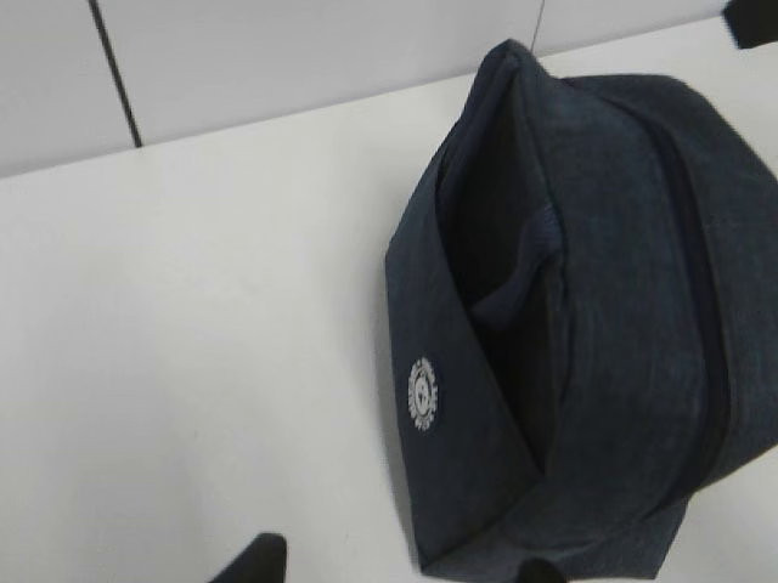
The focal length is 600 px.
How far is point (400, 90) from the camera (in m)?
0.565
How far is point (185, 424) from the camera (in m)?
0.339
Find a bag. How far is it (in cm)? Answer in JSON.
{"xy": [581, 258], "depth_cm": 20.0}
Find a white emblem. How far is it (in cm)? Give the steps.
Location: (422, 388)
Edges: (423, 358), (423, 430)
Span in pixels = 430 − 358 = 72 px
True span ≈ 3.4 cm
Distance from the camera = focal length × true span ÷ span in pixels = 600 × 3.4 ÷ 72 = 28.3 cm
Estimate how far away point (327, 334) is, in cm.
38.7
